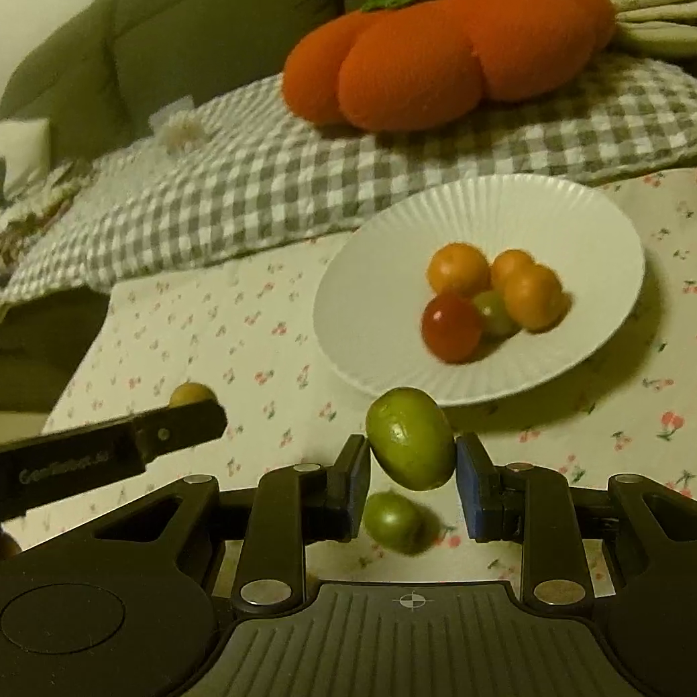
(1) To make 'the red tomato located at <452, 326> is ___ the camera than the green fruit located at <407, 429>' false, which would you put in the blank, closer to or farther from? Format: JSON
Solution: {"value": "closer to"}
(2) Treating the picture as a map oriented with south at the top, which is further south: the green lime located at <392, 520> or the red tomato located at <452, 326>? Format: JSON
Solution: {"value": "the red tomato"}
(3) If something moved straight from the lens to each object at the same pace, which trip, to the green lime or the green fruit located at <407, 429>, would be quicker? Format: JSON
Solution: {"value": "the green fruit"}
